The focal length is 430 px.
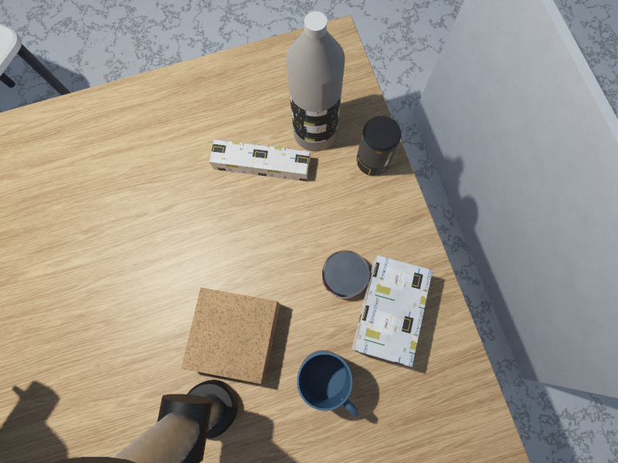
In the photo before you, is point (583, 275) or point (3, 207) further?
point (583, 275)

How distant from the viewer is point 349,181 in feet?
2.73

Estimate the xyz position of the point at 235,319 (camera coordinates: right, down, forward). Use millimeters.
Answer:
(-124, 147, 715)

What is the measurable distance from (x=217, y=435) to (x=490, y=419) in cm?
46.1

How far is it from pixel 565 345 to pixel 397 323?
0.59 metres

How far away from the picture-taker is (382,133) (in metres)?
0.72

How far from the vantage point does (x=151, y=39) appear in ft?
5.35

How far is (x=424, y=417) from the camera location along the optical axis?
2.394ft

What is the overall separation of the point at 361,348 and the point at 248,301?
0.20 meters

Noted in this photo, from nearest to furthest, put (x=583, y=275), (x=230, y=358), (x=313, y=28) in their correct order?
1. (x=313, y=28)
2. (x=230, y=358)
3. (x=583, y=275)

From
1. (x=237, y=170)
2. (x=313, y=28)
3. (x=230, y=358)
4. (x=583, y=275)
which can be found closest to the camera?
(x=313, y=28)

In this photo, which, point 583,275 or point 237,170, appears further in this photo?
point 583,275

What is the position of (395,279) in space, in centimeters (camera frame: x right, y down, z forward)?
(14.8, 8.2, 72.3)

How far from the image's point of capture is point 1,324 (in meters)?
0.78

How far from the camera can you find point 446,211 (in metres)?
1.45

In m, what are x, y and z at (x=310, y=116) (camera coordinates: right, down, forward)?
(0.003, -0.193, 0.716)

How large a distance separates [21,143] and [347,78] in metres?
0.68

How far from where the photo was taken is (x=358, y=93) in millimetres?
879

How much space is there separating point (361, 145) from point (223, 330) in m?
0.40

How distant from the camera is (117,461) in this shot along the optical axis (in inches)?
11.95

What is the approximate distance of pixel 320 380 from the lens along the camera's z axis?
743 mm

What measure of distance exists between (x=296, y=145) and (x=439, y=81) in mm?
641
